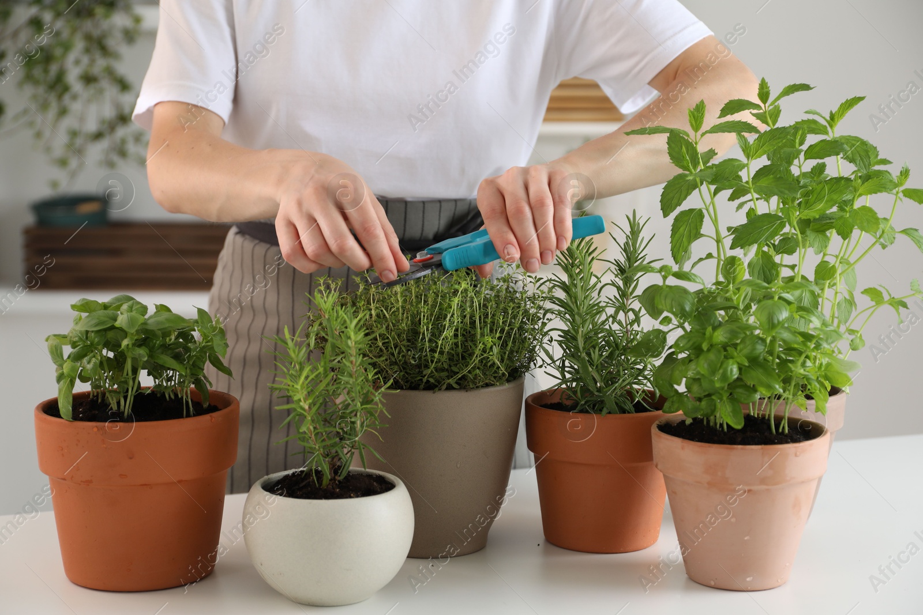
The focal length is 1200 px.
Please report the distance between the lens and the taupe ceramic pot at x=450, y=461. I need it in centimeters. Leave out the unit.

87.5

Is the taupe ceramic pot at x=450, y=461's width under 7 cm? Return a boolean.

False

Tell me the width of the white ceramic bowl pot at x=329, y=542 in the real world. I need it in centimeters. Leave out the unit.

10.8

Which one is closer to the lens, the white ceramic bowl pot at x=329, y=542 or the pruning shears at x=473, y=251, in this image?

white ceramic bowl pot

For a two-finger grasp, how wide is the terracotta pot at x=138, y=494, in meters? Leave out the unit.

0.146

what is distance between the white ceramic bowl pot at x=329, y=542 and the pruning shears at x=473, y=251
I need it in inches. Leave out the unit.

10.2

